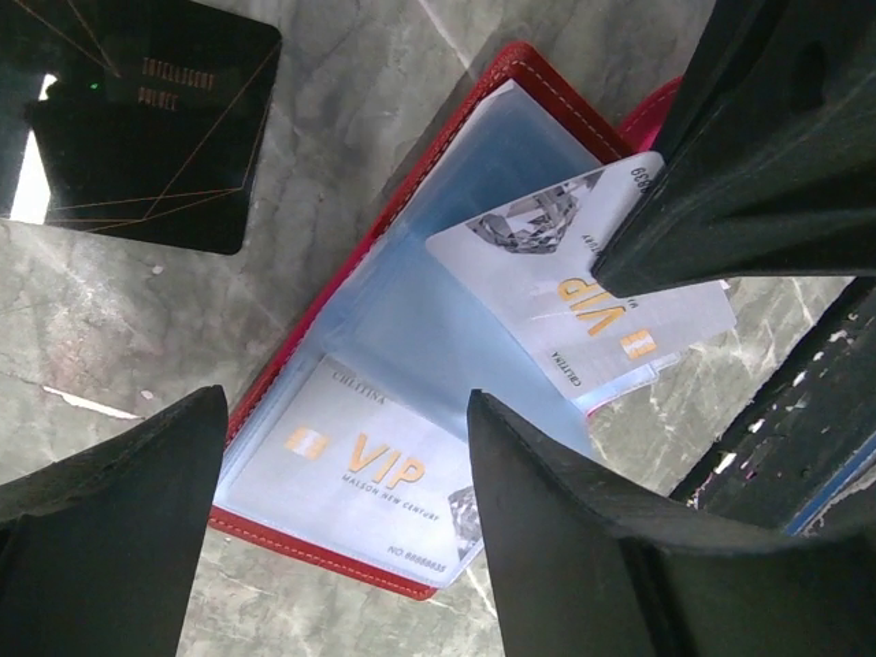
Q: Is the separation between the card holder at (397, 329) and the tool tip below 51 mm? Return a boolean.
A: true
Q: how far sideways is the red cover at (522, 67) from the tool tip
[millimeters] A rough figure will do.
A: It comes to 41 mm right.
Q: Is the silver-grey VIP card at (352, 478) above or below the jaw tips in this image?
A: The silver-grey VIP card at (352, 478) appears below the jaw tips in the image.
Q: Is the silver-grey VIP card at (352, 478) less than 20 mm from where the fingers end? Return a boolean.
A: false
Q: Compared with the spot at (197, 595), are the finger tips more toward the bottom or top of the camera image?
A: The finger tips are closer to the top edge than the spot at (197, 595).
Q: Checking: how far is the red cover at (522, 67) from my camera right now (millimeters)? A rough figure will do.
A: Its depth is about 138 mm.
